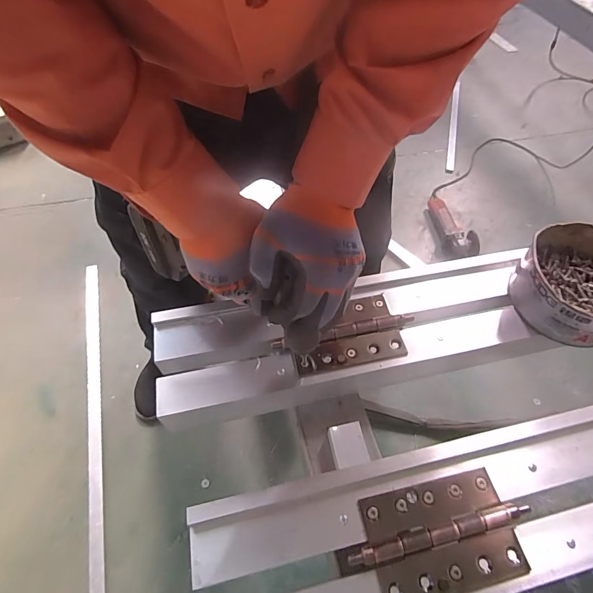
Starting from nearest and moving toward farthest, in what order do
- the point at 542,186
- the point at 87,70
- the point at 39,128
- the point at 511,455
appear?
the point at 87,70 < the point at 39,128 < the point at 511,455 < the point at 542,186

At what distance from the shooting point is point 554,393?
1126 millimetres

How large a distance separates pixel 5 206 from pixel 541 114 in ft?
8.570

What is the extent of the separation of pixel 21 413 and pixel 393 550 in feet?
3.568

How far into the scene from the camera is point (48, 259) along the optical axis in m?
1.371

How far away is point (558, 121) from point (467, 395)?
5.947 feet

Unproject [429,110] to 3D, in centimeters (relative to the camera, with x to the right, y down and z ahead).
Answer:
(9.8, -13.7, 27.9)

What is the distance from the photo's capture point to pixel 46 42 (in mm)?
238

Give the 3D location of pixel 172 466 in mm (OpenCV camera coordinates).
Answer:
(-311, 430, 984)

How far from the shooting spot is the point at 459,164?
1.735 m

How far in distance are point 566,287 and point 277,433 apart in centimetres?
74.9

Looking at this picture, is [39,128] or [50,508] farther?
[50,508]

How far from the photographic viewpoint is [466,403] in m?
1.069

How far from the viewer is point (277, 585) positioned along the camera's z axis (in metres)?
0.841

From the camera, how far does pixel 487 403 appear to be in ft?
3.588

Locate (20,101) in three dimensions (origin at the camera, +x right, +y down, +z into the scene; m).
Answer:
(-0.180, -0.128, 0.262)

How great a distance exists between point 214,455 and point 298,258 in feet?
2.729

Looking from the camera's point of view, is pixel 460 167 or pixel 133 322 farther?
pixel 460 167

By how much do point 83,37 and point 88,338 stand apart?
1.092m

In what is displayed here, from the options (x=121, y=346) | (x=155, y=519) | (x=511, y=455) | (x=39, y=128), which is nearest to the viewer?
(x=39, y=128)

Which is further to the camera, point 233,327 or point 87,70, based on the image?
point 233,327

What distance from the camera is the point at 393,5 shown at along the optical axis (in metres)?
0.248

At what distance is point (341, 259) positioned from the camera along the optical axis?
12.96 inches
